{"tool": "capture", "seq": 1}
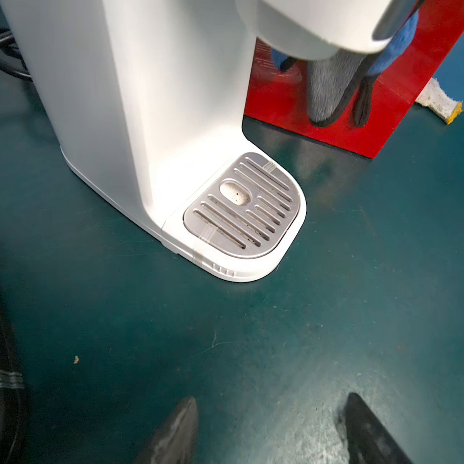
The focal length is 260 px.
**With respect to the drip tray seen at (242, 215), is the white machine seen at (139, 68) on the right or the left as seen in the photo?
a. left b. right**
a. left

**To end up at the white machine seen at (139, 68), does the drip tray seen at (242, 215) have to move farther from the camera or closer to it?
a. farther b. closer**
b. closer

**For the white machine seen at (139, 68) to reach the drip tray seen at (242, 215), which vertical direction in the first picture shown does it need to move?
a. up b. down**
b. down

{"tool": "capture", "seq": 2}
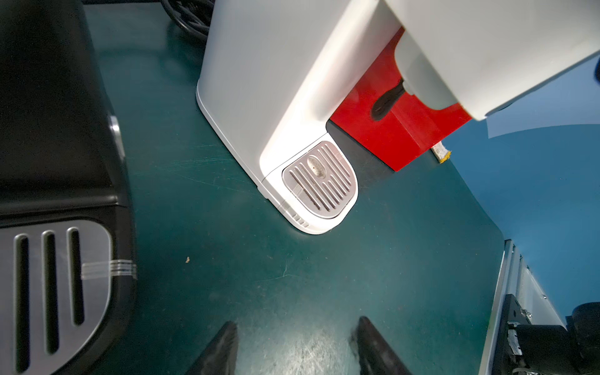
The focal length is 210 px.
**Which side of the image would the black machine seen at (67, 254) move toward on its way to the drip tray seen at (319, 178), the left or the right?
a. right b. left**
a. right

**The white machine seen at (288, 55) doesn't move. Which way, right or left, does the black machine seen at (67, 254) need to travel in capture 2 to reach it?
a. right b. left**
a. right

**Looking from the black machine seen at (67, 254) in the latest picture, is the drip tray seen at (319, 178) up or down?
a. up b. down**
a. up

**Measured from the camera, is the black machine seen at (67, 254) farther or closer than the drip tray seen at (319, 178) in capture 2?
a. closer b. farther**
a. closer

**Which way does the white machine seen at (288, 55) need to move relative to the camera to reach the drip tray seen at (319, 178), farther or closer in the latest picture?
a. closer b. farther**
b. farther

